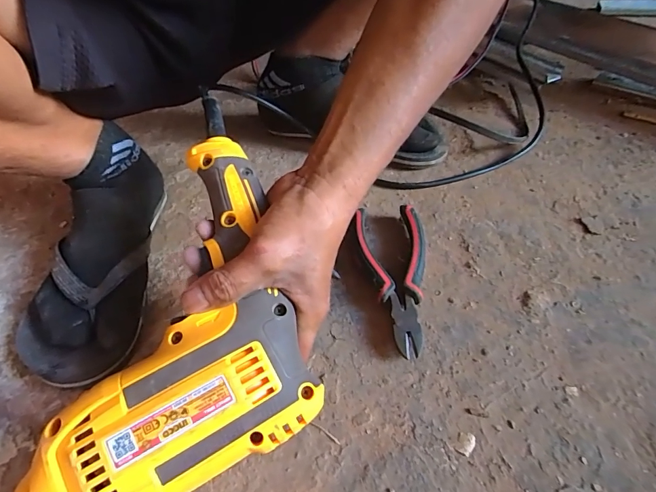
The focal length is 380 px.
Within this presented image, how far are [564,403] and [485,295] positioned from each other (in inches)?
3.83

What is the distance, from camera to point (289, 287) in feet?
0.789

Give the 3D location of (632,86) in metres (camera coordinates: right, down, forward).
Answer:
(0.416, -0.217, 0.529)

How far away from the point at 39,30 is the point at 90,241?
0.171 meters

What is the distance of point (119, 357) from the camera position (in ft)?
0.986

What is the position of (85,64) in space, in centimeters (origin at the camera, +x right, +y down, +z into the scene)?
(-15.5, -11.6, 24.5)

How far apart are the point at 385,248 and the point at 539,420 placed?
183mm

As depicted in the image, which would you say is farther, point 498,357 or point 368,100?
point 498,357

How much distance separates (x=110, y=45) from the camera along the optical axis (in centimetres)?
25.9

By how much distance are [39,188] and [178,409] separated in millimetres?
439

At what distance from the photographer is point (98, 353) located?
29.8 cm

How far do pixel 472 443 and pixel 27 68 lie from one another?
361 mm

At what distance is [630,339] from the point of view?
0.958ft

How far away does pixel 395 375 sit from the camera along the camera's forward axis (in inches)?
11.32

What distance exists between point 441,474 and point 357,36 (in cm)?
41.5

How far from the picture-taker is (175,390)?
0.658 ft

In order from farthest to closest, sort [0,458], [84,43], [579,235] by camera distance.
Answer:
[579,235]
[0,458]
[84,43]

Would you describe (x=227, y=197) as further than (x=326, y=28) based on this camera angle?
No

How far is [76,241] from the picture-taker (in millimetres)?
334

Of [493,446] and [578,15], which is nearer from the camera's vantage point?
[493,446]

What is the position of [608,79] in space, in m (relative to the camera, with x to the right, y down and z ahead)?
(0.396, -0.234, 0.547)

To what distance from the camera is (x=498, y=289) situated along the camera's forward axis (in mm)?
331

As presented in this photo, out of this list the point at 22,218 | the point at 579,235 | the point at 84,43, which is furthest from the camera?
the point at 22,218
